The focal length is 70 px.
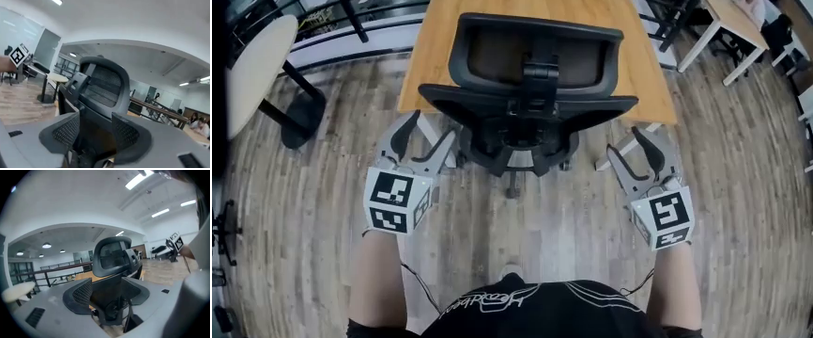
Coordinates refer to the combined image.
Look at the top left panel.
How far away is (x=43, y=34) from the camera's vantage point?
1697 millimetres

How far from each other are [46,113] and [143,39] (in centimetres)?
267.9

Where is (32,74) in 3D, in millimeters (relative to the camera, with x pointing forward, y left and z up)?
(195, 298, 33)

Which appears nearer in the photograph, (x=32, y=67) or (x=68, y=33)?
(x=32, y=67)

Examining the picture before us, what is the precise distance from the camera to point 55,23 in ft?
6.07

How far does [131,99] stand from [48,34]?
145.15 inches

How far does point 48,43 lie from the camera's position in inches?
80.45

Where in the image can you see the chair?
(100, 86)

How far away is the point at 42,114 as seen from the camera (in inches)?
43.55

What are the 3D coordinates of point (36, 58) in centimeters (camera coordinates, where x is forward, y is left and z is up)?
(188.7, 270.4, 98.7)

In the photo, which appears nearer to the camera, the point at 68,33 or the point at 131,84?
the point at 68,33

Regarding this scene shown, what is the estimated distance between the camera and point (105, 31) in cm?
165.9

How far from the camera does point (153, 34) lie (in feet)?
3.71

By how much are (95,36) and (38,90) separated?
2597 millimetres

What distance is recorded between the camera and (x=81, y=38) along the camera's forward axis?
2.06m

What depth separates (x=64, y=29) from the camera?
2311 mm

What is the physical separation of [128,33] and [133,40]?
24.8 centimetres
